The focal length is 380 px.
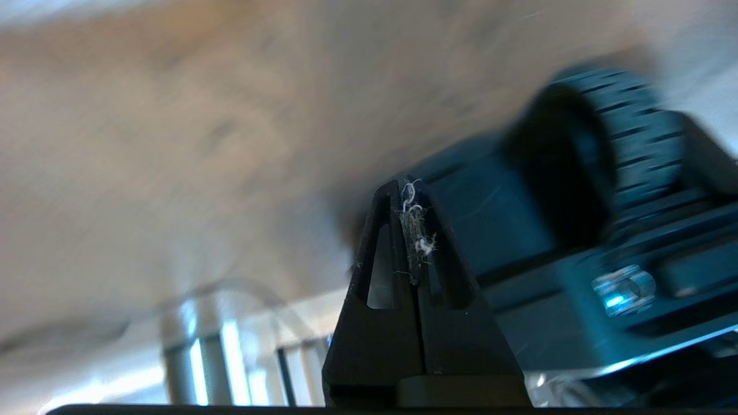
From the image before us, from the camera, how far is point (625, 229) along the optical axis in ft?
0.929

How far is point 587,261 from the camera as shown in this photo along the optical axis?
0.279 meters

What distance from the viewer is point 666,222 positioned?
0.277m

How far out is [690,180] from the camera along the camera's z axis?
0.292 meters

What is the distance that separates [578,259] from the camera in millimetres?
281

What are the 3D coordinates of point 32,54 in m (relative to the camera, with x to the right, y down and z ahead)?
(-0.172, -0.082, 0.190)

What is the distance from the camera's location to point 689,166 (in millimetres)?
296

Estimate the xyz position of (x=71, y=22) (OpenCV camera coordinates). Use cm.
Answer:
(-14.5, -9.4, 18.1)

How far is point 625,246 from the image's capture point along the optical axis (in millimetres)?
277

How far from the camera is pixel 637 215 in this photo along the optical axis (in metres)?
0.287

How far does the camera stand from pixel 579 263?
0.280m
